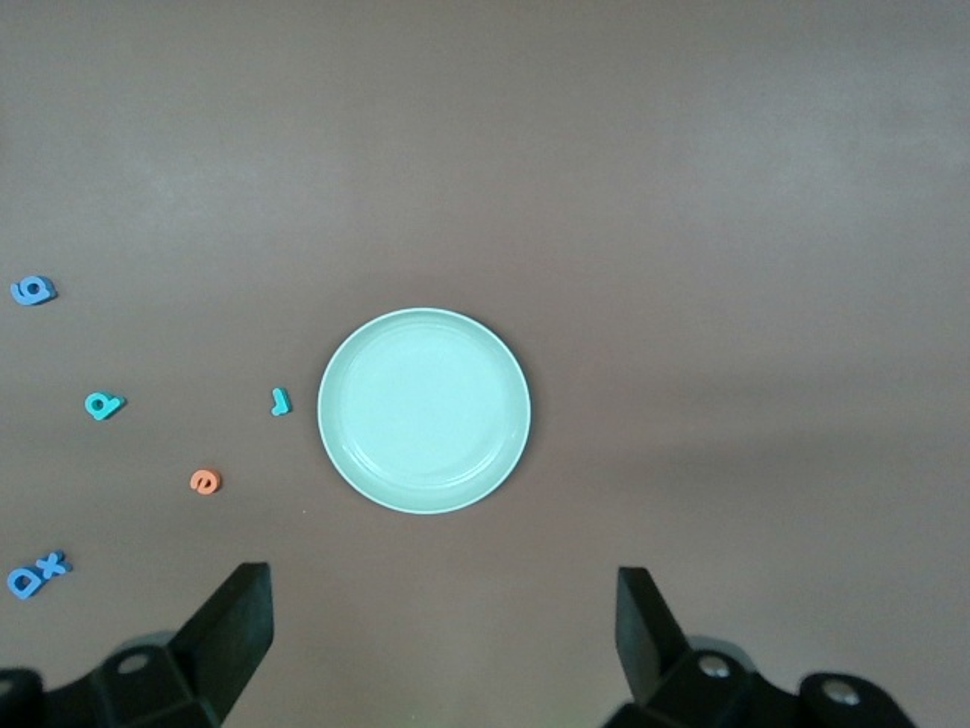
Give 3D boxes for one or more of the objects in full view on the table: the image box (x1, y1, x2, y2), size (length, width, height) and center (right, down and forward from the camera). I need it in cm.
mint green plate: [318, 308, 530, 514], [19.6, 19.2, 2.0], [-5.7, 4.6, 56.5] cm

